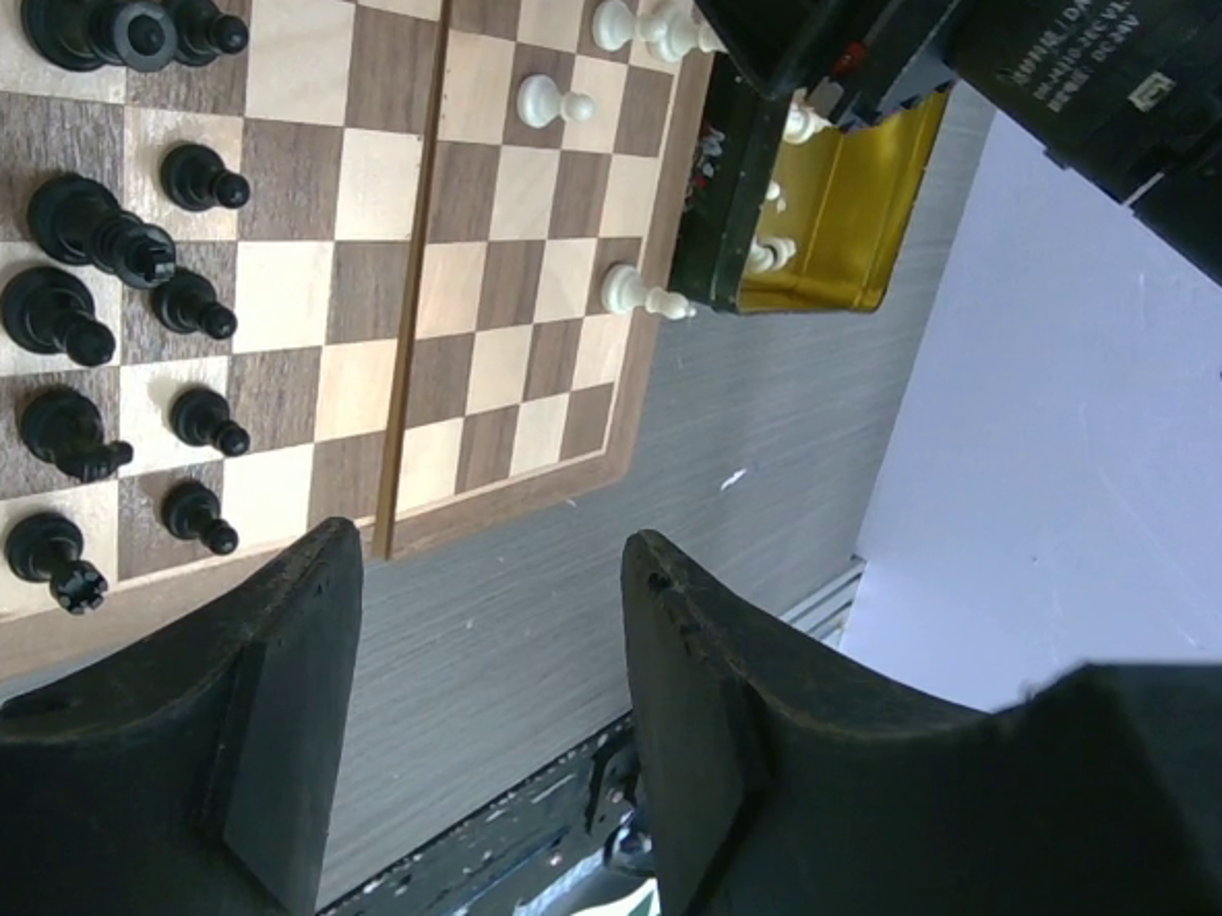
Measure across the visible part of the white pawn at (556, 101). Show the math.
True size ≈ 2.5 cm
Edges: (517, 101), (594, 101)
Size in the image = 594 - 517 = 77 px
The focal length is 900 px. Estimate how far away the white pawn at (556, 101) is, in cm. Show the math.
Depth = focal length × true size / size in the image = 900 × 2.5 / 77 = 29.2 cm
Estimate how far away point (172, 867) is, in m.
0.065
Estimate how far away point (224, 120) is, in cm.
21.4
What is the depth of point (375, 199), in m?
0.254
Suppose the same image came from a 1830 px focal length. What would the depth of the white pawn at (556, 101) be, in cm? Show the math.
Depth = focal length × true size / size in the image = 1830 × 2.5 / 77 = 59.4 cm
